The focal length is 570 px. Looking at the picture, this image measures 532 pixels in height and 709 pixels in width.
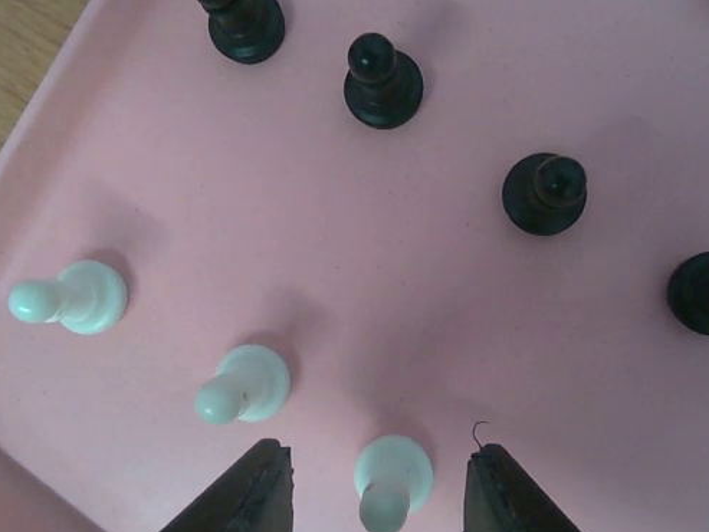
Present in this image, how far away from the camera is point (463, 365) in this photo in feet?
0.370

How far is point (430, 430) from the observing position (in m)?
0.114

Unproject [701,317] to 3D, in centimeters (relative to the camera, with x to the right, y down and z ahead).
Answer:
(6.3, 0.9, 9.9)

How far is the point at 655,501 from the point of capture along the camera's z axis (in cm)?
10.6

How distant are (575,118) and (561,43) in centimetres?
1.5

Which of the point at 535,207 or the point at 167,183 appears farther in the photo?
the point at 167,183

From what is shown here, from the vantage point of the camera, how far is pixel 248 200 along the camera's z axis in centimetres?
12.1

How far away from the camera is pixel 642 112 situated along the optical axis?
10.7 cm

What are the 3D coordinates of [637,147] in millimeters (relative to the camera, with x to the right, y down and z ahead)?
(55, -23, 107)

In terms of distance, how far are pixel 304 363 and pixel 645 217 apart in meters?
0.074

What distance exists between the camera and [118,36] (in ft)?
0.397

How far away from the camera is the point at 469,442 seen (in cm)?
11.2

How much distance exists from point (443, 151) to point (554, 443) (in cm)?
6.2

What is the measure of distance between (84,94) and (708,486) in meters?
0.150

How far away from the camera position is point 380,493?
0.316ft

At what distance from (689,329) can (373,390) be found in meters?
0.063

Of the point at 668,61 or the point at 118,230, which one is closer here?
the point at 668,61

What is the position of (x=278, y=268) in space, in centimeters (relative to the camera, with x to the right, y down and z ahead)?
(-1.6, 0.0, 11.9)

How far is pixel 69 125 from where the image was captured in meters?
0.124

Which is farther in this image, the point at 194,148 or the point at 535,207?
the point at 194,148
